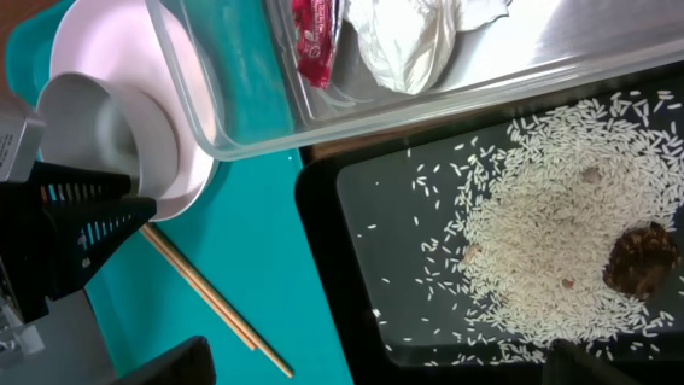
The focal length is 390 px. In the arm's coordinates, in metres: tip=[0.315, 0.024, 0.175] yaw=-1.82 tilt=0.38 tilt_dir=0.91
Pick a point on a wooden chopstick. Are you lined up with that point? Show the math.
Wooden chopstick: at (156, 237)
Spot straight below the gripper: (471, 197)
Offset right in the image ≈ -0.287 m
Offset up in the image ≈ -0.064 m
Image right, in the arm's axes = (cos(yaw), sin(yaw)) = (cos(-1.82), sin(-1.82)) = (-0.247, -0.969)
Image up, in the arm's axes = (-sin(yaw), cos(yaw)) = (0.969, -0.247)
Move = offset right × image right + offset up × image up = -0.287 × (-0.247, -0.969) + (-0.064) × (0.969, -0.247) = (0.009, 0.294) m
New position = tip + move = (0.315, 0.024) + (0.009, 0.294) = (0.324, 0.318) m
Length of the move = √(0.009² + 0.294²) = 0.294 m
Lined up (within 0.02 m)? 0.294 ≥ 0.02, so no
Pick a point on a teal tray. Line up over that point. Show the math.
Teal tray: at (239, 235)
Spot straight below the gripper: (471, 197)
Offset right in the image ≈ -0.194 m
Offset up in the image ≈ -0.052 m
Image right, in the arm's axes = (cos(yaw), sin(yaw)) = (cos(-1.82), sin(-1.82)) = (-0.247, -0.969)
Image up, in the arm's axes = (-sin(yaw), cos(yaw)) = (0.969, -0.247)
Move = offset right × image right + offset up × image up = -0.194 × (-0.247, -0.969) + (-0.052) × (0.969, -0.247) = (-0.002, 0.201) m
New position = tip + move = (0.315, 0.024) + (-0.002, 0.201) = (0.313, 0.225) m
Length of the move = √((-0.002)² + 0.201²) = 0.201 m
Lined up to begin with (within 0.02 m)? 0.201 ≥ 0.02, so no
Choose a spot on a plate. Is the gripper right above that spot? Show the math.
Plate: at (105, 46)
Spot straight below the gripper: (471, 197)
Offset right in the image ≈ -0.315 m
Offset up in the image ≈ 0.104 m
Image right, in the arm's axes = (cos(yaw), sin(yaw)) = (cos(-1.82), sin(-1.82)) = (-0.247, -0.969)
Image up, in the arm's axes = (-sin(yaw), cos(yaw)) = (0.969, -0.247)
Move = offset right × image right + offset up × image up = -0.315 × (-0.247, -0.969) + 0.104 × (0.969, -0.247) = (0.179, 0.280) m
New position = tip + move = (0.315, 0.024) + (0.179, 0.280) = (0.494, 0.304) m
Length of the move = √(0.179² + 0.280²) = 0.332 m
Lined up (within 0.02 m)? 0.332 ≥ 0.02, so no
